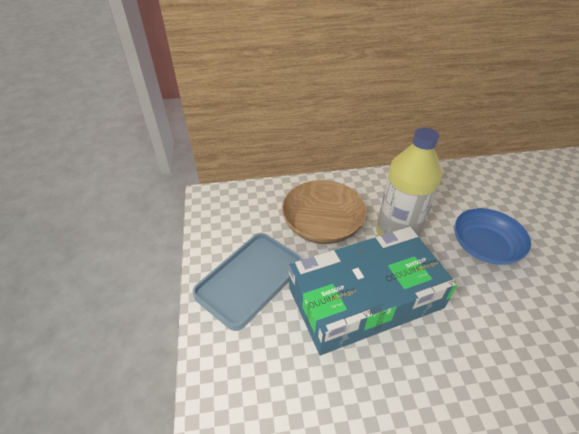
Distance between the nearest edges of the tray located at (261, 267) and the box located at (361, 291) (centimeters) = 0.7
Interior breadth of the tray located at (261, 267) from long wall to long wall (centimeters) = 8.3
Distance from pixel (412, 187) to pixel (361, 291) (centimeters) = 15.2
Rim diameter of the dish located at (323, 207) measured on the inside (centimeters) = 12.6
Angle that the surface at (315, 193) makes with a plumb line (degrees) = 34
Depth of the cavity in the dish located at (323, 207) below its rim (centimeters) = 3.2
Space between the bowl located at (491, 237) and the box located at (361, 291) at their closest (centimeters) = 7.1
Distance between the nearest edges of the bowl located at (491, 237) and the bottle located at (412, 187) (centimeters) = 4.3
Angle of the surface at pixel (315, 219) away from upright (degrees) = 90
